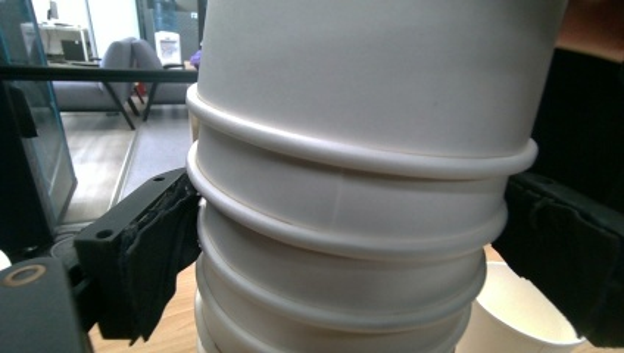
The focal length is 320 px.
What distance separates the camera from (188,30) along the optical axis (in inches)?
164.33

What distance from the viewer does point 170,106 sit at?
3836mm

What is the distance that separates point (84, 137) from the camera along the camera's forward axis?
8.652ft

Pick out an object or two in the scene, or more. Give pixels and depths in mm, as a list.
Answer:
- ribbed rims [353, 221]: 56 mm

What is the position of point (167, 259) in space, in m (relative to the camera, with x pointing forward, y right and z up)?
(0.077, -0.035, -0.020)

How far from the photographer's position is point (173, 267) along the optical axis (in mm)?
79

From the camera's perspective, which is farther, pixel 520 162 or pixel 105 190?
pixel 105 190

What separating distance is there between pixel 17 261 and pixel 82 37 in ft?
12.33

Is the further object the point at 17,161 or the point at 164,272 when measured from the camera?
the point at 17,161

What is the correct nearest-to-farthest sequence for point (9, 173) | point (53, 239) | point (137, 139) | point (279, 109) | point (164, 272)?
point (279, 109), point (164, 272), point (9, 173), point (53, 239), point (137, 139)

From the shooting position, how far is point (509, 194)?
85 millimetres

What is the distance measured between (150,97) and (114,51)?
0.52 meters

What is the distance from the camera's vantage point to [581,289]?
7.1cm

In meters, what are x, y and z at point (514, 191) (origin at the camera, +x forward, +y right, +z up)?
(0.083, 0.053, -0.004)

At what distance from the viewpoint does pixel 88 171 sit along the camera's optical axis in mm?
2072

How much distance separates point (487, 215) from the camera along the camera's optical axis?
65 mm

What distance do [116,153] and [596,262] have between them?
2781mm
